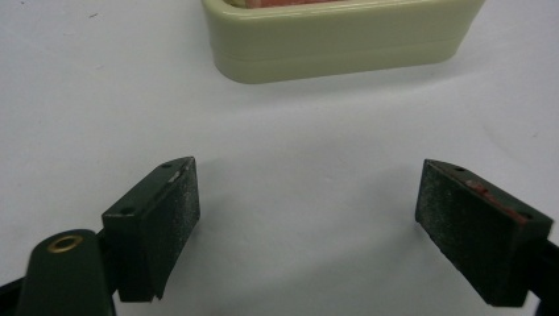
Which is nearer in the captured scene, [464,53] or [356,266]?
[356,266]

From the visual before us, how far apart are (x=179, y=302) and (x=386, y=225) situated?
75mm

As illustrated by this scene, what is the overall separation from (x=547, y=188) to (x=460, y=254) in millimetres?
67

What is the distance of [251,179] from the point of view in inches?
4.34

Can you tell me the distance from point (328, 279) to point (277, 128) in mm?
62

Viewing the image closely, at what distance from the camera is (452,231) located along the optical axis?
0.247ft

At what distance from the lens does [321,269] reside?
3.77 inches

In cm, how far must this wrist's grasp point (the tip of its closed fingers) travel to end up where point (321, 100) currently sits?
3.6

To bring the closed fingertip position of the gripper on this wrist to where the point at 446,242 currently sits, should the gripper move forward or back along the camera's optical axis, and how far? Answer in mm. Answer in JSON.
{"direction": "back", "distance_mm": 35}

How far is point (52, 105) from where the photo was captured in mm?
126

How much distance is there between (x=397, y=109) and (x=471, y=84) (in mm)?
40

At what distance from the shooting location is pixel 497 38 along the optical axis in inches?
5.69

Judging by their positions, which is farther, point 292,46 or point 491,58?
point 491,58

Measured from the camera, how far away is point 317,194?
0.353 feet

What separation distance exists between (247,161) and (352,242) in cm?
5.0

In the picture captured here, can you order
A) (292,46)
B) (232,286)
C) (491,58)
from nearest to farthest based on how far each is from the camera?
1. (232,286)
2. (292,46)
3. (491,58)

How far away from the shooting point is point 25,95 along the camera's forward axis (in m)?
0.129

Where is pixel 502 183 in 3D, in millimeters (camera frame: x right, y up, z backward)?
(87, -10, -109)

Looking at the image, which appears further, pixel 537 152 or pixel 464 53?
pixel 464 53

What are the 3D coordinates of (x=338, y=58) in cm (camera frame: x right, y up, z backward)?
(2.6, 4.3, -12.2)

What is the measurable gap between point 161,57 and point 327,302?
0.130m

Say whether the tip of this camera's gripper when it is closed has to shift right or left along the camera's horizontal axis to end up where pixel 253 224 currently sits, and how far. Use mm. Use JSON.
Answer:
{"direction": "left", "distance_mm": 19}

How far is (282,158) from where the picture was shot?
114 millimetres

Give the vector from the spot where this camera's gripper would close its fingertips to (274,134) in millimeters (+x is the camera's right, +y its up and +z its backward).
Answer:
(-12, 16, -7)

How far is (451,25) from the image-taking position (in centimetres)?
11.7

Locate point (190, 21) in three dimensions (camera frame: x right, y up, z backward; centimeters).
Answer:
(-4.6, 7.2, -15.0)

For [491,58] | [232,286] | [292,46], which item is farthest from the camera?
[491,58]
